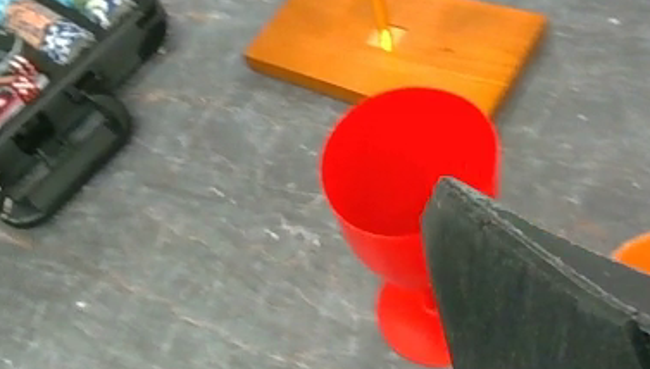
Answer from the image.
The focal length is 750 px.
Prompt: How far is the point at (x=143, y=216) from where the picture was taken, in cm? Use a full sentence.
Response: The distance between the lens and the point at (x=143, y=216) is 57.5 cm.

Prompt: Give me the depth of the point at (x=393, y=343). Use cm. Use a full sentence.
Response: The point at (x=393, y=343) lies at roughly 48.1 cm from the camera.

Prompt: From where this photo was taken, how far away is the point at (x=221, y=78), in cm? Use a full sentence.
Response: The point at (x=221, y=78) has a depth from the camera of 64.4 cm.

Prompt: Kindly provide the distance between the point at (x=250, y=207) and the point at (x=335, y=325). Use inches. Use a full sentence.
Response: Measured in 3D, the distance from the point at (x=250, y=207) to the point at (x=335, y=325) is 4.5 in.

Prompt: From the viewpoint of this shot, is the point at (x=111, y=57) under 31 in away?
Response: yes

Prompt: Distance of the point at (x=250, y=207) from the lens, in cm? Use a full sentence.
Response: The point at (x=250, y=207) lies at roughly 56.1 cm from the camera.

